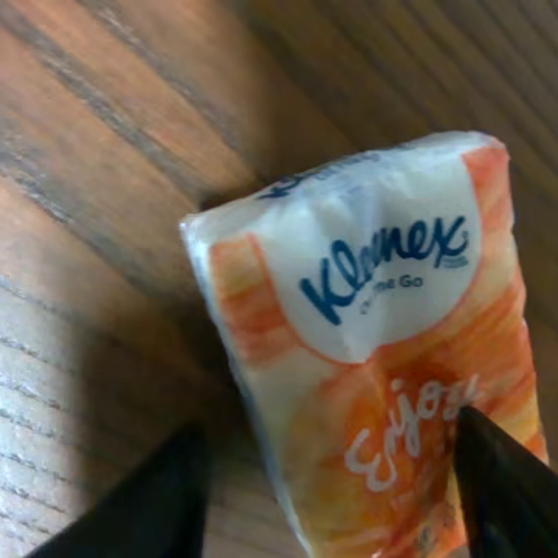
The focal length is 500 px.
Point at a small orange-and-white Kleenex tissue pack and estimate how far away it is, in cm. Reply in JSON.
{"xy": [355, 264], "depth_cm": 7.4}
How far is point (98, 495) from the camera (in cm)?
9.3
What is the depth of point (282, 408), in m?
0.078
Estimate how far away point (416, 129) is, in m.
0.107
